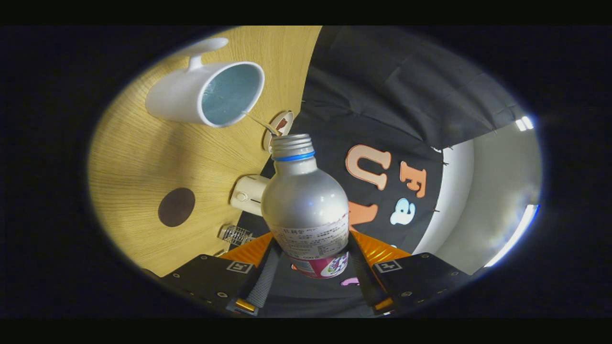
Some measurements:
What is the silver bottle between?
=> The silver bottle is between the two jaws of the gripper.
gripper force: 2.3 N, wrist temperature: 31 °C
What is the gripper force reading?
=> 2.3 N
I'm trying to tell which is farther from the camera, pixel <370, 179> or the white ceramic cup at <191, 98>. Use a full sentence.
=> Comparing how far pixel <370, 179> and the white ceramic cup at <191, 98> are from the camera, the farther is pixel <370, 179>.
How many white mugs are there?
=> There is one white mug.
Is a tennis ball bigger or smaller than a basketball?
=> A tennis ball is smaller than a basketball.
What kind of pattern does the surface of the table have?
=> The table has a light wood grain pattern.
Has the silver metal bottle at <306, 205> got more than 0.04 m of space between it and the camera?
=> yep
